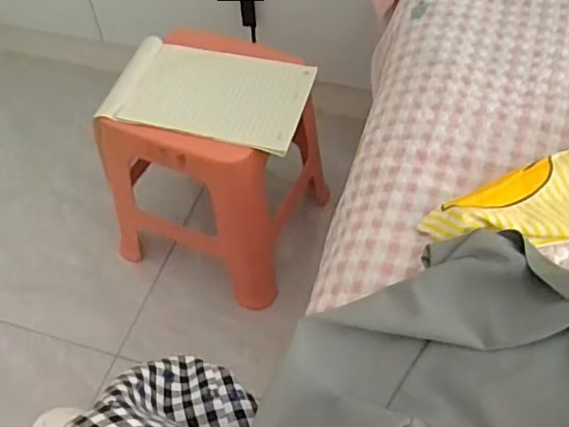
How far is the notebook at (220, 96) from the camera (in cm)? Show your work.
Edges: (120, 74), (303, 111)
Physical size ~ 28.3 cm
Size in pixels = sqrt((303 - 120)**2 + (111 - 74)**2) = 187 px
Focal length ~ 610 px
Depth = focal length * physical size / size in pixels = 610 * 28.3 / 187 = 92.3 cm
